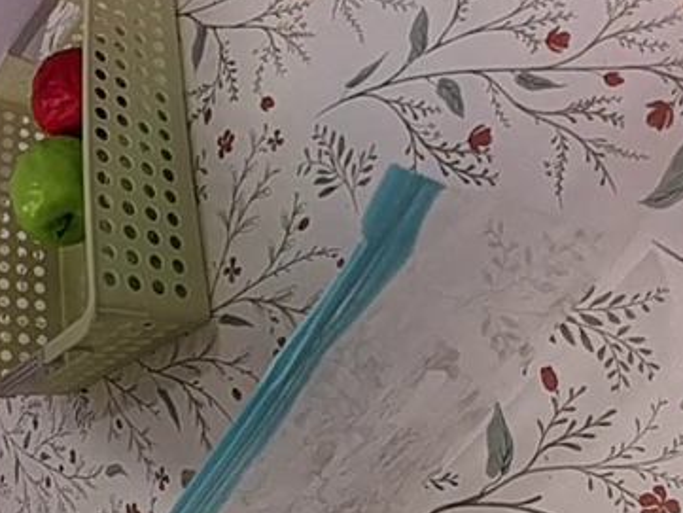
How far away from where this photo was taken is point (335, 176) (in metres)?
0.316

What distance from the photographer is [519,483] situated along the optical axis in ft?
0.749

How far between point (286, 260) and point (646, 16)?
0.206 meters

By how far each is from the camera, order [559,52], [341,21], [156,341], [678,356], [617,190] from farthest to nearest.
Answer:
1. [156,341]
2. [341,21]
3. [559,52]
4. [617,190]
5. [678,356]

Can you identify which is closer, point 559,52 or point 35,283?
point 559,52

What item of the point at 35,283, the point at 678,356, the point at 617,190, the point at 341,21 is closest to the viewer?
the point at 678,356

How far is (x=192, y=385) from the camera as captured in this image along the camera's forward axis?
36.7 cm

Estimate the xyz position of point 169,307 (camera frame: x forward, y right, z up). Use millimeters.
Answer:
(339, -93, -28)

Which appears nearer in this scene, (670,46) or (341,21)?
(670,46)

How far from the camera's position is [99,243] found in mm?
314

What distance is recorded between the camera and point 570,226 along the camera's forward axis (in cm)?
23.2

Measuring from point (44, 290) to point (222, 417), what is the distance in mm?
232

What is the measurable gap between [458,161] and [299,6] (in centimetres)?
15.4

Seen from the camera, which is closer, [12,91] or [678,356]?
[678,356]

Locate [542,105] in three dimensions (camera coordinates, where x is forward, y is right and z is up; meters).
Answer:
(0.246, 0.081, 0.060)

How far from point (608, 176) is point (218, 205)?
0.751ft

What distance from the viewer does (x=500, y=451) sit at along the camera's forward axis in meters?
0.236

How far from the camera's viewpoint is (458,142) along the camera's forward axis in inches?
10.69

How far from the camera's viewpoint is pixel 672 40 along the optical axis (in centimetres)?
21.2

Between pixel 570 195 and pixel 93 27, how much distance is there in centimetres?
30.2

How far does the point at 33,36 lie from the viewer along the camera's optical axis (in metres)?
0.466

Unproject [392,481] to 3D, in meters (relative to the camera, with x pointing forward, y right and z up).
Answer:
(0.266, 0.022, -0.096)

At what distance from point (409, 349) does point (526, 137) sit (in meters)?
0.100
